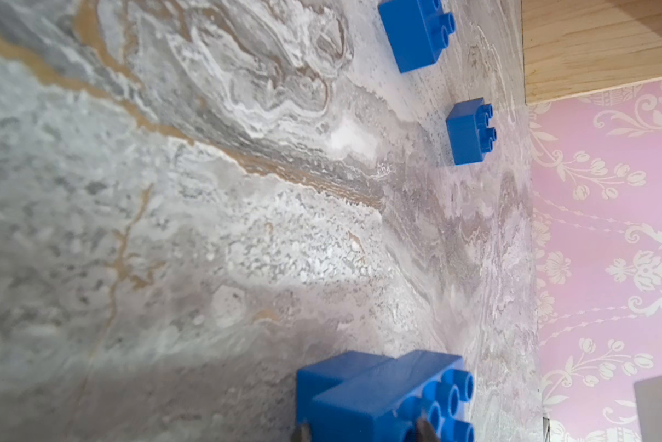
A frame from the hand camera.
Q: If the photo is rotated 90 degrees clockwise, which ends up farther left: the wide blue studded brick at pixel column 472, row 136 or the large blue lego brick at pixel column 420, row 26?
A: the wide blue studded brick
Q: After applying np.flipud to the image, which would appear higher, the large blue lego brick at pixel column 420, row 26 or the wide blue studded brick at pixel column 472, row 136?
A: the wide blue studded brick
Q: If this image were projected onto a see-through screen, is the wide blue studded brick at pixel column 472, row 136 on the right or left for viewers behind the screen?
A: left
